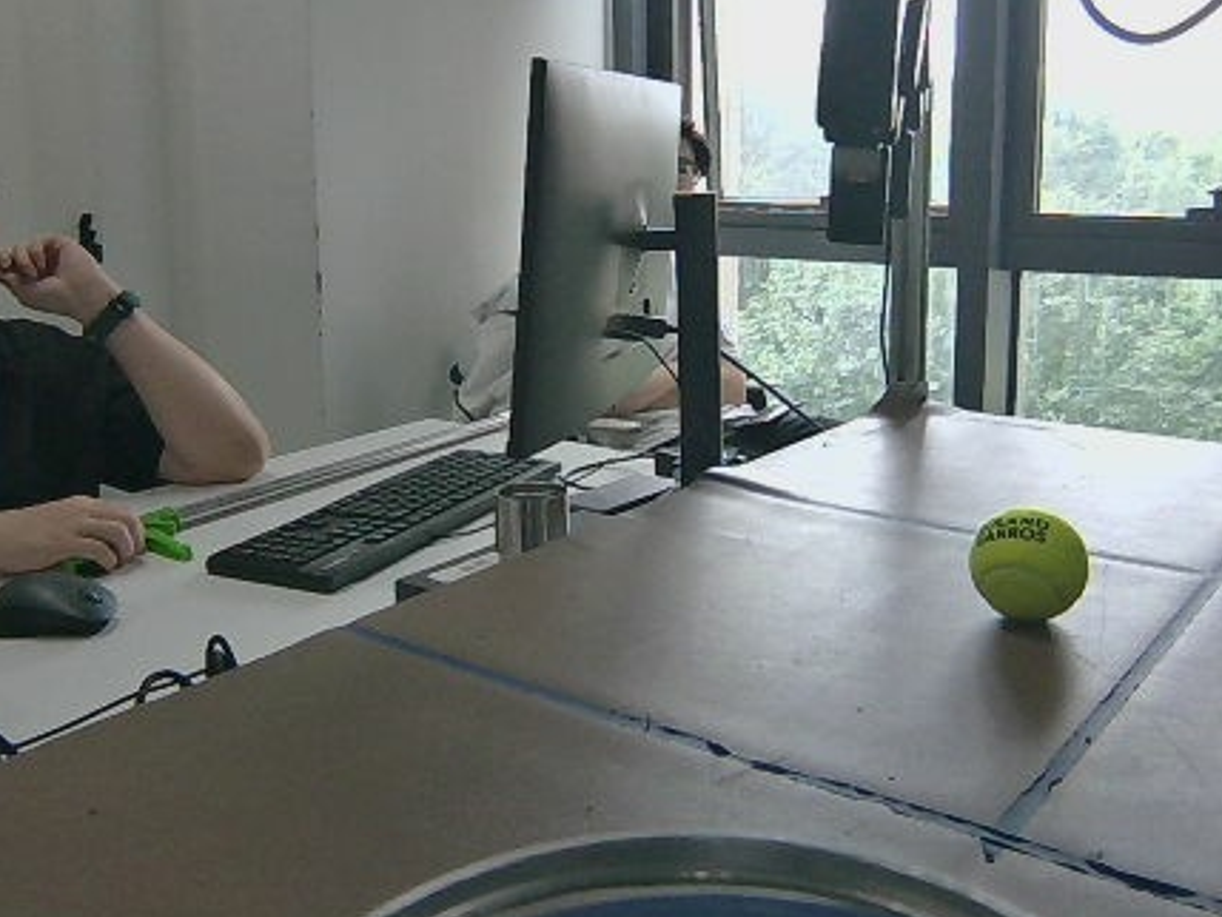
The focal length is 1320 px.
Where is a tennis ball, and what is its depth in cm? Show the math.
Position in the image: (1029, 562)
Edges: (989, 602), (1066, 525)
Size in pixels = √((1066 − 989)² + (602 − 525)²) = 109 px
Actual size ≈ 6.3 cm
Distance = focal length × actual size ÷ size in pixels = 1320 × 6.3 ÷ 109 = 76.3 cm
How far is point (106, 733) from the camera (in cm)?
65.0
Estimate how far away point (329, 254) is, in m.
2.38
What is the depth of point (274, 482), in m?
1.50
